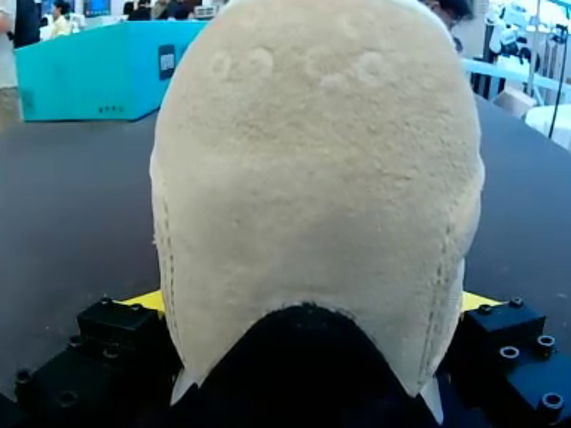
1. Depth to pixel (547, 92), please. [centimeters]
~176.3 centimetres
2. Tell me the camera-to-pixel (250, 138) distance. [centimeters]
~5.2 centimetres
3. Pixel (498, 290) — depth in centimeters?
~13.8 centimetres
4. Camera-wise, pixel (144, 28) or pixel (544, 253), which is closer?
Pixel (544, 253)
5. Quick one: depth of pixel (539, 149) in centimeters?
~32.6 centimetres
